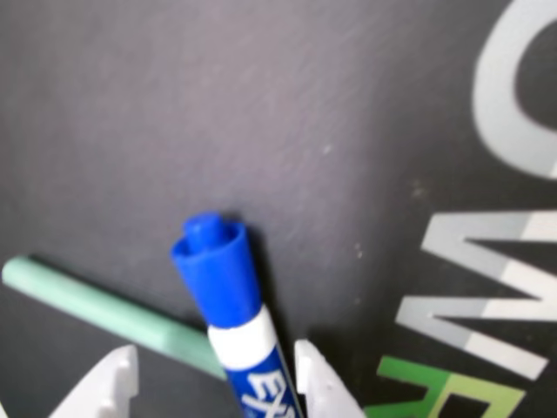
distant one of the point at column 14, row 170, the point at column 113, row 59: point at column 14, row 170
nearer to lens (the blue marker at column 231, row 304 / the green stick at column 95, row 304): blue marker
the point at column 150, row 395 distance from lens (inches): 4.8
